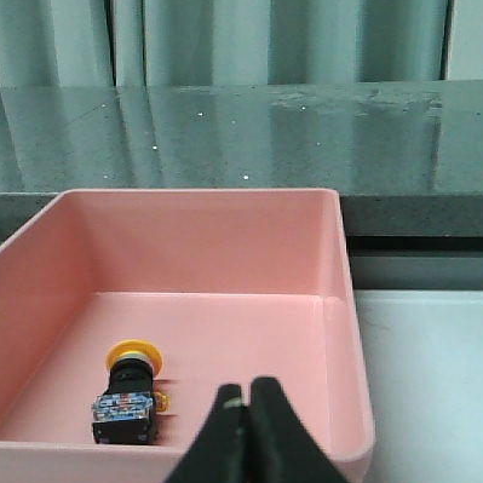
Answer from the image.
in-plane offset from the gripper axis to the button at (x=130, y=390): 7.5 centimetres left, then 13.6 centimetres down
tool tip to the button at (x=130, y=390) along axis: 22.7 centimetres
